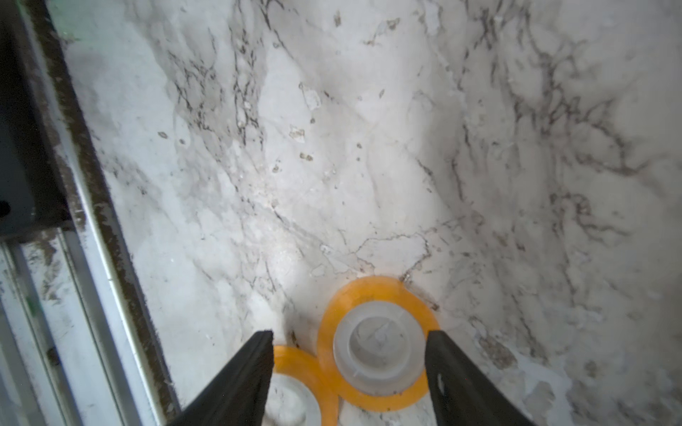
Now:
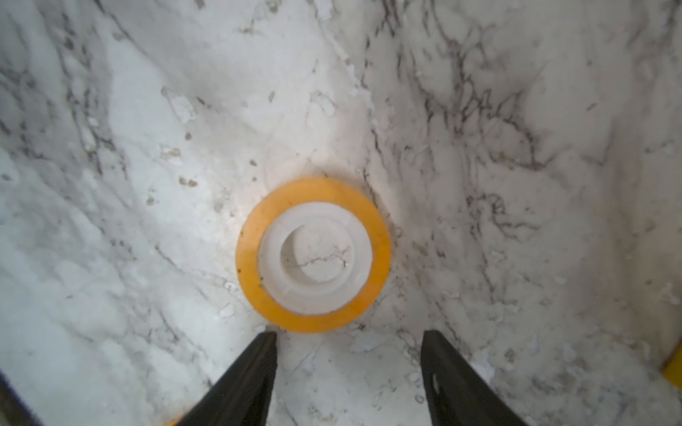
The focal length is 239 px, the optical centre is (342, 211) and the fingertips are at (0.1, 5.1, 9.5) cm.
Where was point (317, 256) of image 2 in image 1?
[402, 233]
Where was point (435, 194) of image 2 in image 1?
[518, 188]
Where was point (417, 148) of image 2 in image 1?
[504, 144]
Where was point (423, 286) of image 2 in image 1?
[500, 276]
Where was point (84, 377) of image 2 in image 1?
[199, 309]
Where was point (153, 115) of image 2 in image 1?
[289, 103]
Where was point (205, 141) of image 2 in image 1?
[325, 125]
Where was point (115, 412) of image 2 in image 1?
[215, 345]
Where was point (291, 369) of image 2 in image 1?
[365, 336]
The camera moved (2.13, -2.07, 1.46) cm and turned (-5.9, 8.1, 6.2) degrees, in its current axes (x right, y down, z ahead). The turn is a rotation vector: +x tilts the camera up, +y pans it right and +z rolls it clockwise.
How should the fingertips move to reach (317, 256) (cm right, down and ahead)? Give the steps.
In image 1: (402, 233)
Lens distortion: small
With the camera's turn undone = (402, 233) rotated by (5.9, -8.1, -6.2) degrees = (368, 203)
Disparity in y = 203 - 256 = -53 px
Pixels from centre = 203 - 211 = -8 px
Depth = (focal length · move down - pixels from centre · move ahead) / disparity = (239 · (-2.07) - (-8) · 1.46) / (-53) = (-494.73 - (-11.68)) / (-53) = -483.05 / (-53) = 9.1 cm
Right of the camera = (x - centre x) · depth / focal length = (317 - 342) · 9.1 / 239 = -1.0 cm
Down from the camera = (y - centre y) · depth / focal length = (256 - 211) · 9.1 / 239 = 1.7 cm
From the fingertips = (right, down, depth) - fingertips = (-1.0, 1.7, 9.1) - (0.1, 5.1, 9.5) = (-1.1, -3.4, -0.4) cm
If I closed now, would that point be between the fingertips? no
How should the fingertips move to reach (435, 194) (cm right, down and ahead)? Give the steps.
In image 1: (518, 188)
Lens distortion: small
With the camera's turn undone = (518, 188) rotated by (5.9, -8.1, -6.2) degrees = (469, 150)
Disparity in y = 150 - 194 = -44 px
Pixels from centre = 150 - 211 = -61 px
Depth = (focal length · move down - pixels from centre · move ahead) / disparity = (239 · (-2.07) - (-61) · 1.46) / (-44) = (-494.73 - (-89.06)) / (-44) = -405.67 / (-44) = 9.2 cm
Right of the camera = (x - centre x) · depth / focal length = (435 - 342) · 9.2 / 239 = 3.6 cm
Down from the camera = (y - centre y) · depth / focal length = (194 - 211) · 9.2 / 239 = -0.7 cm
From the fingertips = (right, down, depth) - fingertips = (3.6, -0.7, 9.2) - (0.1, 5.1, 9.5) = (3.5, -5.8, -0.3) cm
If I closed now, would that point be between the fingertips? no
